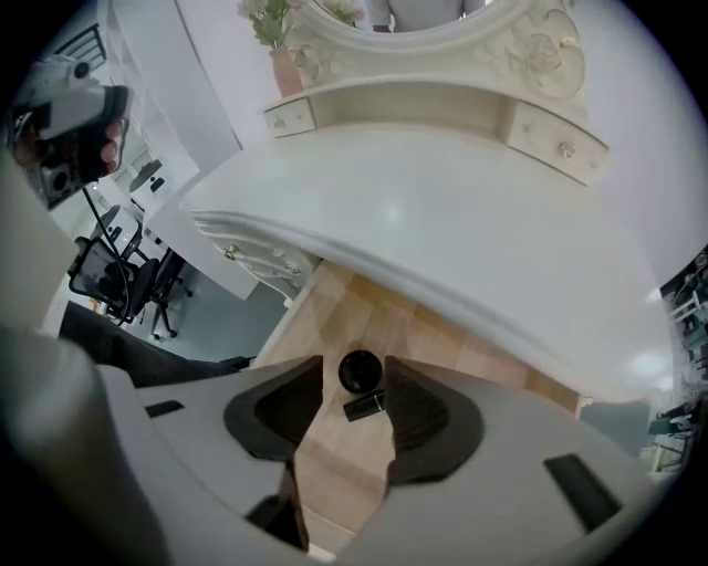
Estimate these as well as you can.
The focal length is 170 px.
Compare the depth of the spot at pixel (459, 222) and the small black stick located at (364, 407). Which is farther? the small black stick located at (364, 407)
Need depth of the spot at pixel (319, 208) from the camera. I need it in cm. 12.8 cm
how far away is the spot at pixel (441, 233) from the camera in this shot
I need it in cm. 9.3 cm
